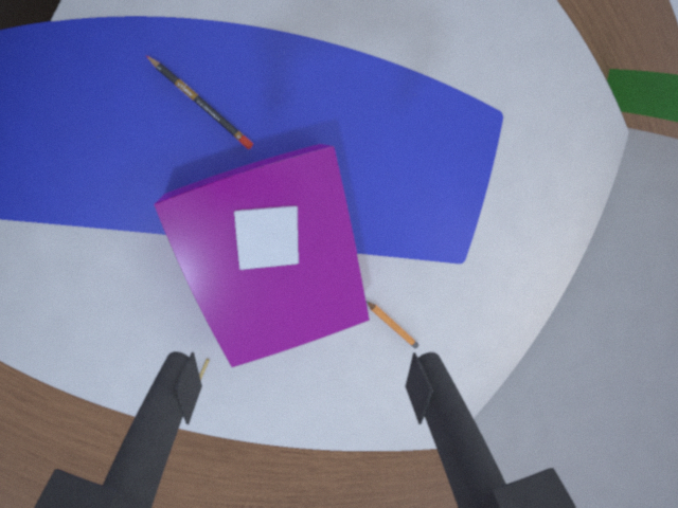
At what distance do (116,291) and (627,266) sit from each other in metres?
0.868

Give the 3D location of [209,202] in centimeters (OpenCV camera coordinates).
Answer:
(-11.1, -4.4, 25.3)

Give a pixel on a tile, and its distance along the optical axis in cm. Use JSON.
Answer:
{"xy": [267, 237], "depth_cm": 27.9}

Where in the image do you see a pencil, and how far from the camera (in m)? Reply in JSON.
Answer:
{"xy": [201, 103], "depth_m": 0.252}

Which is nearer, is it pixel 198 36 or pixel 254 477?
pixel 198 36

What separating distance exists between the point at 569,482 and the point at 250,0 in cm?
89.5

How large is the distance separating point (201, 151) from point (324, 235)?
146mm

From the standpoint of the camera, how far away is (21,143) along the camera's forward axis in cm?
19.7

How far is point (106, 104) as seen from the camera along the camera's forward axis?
224mm

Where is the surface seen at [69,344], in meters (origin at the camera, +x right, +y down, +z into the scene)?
(-0.350, 0.121, 0.294)

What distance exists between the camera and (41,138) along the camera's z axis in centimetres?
20.6

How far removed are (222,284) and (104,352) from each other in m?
0.219

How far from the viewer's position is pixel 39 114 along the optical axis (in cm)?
19.6

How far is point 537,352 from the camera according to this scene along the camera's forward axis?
591mm

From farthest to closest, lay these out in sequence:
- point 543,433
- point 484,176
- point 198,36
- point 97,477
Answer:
point 97,477 → point 543,433 → point 484,176 → point 198,36

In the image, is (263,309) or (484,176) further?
(484,176)

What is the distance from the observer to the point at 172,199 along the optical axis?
0.791 feet

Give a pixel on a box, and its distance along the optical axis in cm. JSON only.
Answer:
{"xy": [273, 293], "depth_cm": 30.6}

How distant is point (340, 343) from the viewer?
42.1 cm

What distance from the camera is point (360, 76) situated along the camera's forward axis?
0.971 ft
